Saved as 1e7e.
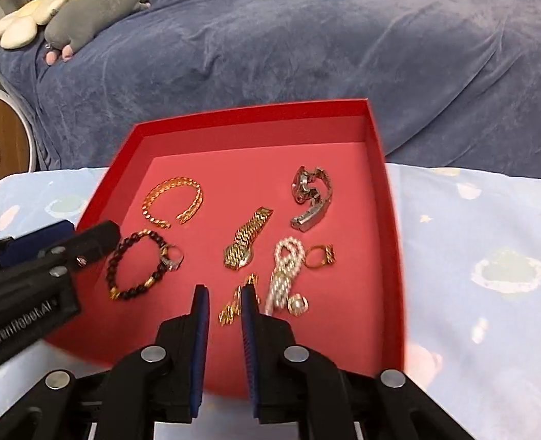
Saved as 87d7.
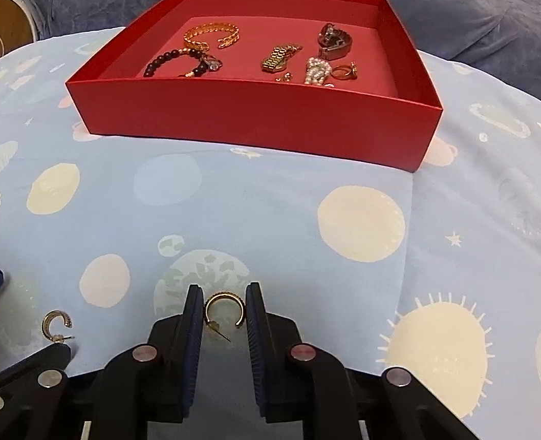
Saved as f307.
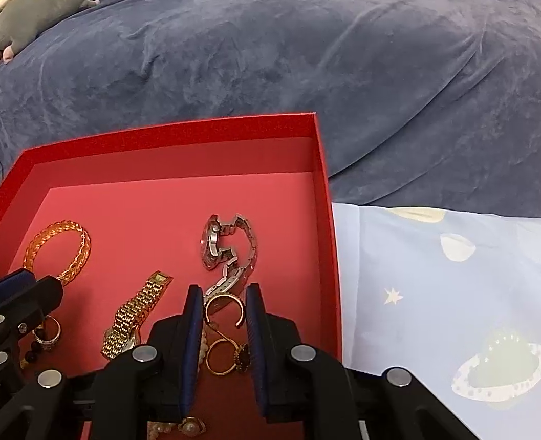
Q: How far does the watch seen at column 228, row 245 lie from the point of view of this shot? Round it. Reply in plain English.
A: It's roughly 7 inches from the lens.
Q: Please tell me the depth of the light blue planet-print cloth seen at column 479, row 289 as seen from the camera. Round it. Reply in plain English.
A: Looks like 6 inches.
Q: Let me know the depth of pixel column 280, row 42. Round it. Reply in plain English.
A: It's about 20 inches away.
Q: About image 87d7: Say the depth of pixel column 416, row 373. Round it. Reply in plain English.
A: Its depth is about 5 inches.
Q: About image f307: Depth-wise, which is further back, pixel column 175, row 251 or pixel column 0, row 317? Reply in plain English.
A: Pixel column 175, row 251, it's more distant.
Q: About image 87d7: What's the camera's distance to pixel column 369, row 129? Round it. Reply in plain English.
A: About 7 inches from the camera.
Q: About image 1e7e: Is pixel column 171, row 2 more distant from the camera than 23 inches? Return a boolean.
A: True
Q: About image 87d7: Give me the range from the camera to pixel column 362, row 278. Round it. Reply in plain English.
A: Depth: 6 inches.
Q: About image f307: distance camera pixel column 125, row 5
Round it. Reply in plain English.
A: Depth: 26 inches.
